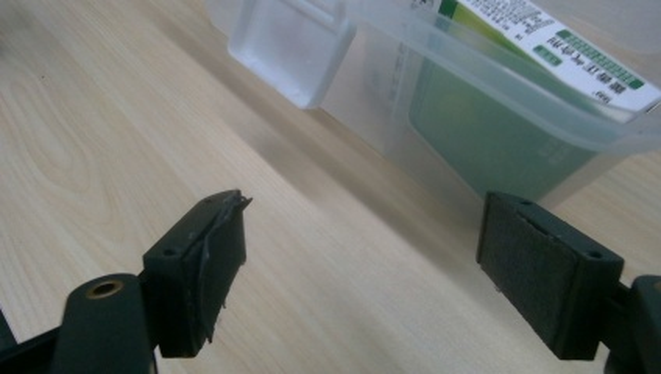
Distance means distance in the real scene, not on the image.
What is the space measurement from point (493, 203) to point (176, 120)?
0.710 feet

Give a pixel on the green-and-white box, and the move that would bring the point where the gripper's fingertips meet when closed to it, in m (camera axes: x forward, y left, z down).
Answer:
(537, 70), offset (0.018, -0.072, -0.052)

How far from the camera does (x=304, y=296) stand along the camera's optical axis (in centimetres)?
17.9

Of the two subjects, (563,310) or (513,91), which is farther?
(513,91)

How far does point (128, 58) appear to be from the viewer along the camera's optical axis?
0.884 ft

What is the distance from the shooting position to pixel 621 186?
8.45 inches

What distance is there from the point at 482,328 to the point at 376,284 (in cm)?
5.8

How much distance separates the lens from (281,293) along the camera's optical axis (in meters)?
0.180

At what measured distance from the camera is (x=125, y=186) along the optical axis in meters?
0.212

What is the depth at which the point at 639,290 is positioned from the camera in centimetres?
6.0

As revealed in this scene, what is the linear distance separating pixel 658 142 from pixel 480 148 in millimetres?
66

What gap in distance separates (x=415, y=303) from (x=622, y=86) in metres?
0.128

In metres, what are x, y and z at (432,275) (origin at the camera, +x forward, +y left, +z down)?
(0.186, -0.056, 0.049)

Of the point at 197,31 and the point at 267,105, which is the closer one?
the point at 267,105

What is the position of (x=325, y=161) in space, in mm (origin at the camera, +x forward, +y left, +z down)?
(221, 3, -17)

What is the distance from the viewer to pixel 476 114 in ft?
0.518

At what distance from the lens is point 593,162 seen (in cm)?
12.9

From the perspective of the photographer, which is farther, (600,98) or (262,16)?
(262,16)
